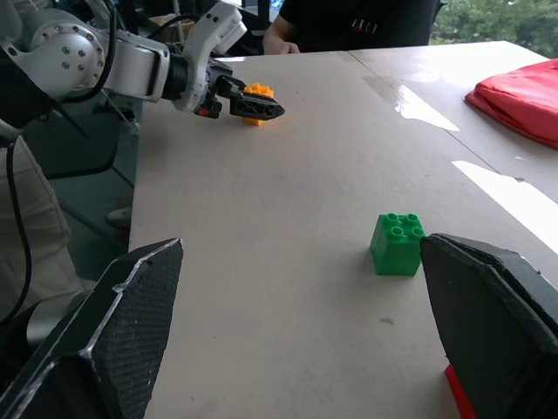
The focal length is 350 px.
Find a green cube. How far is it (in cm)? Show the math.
Pixel: (398, 233)
Edges: (395, 275), (398, 215)
Span in the image = sqrt((398 - 395)^2 + (275 - 215)^2) = 60 px
Physical span: about 4.7 cm
Depth = focal length * physical span / span in the image = 350 * 4.7 / 60 = 27.4 cm
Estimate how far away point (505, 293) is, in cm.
6.5
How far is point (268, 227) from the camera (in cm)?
30.7
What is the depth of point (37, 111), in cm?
30.1
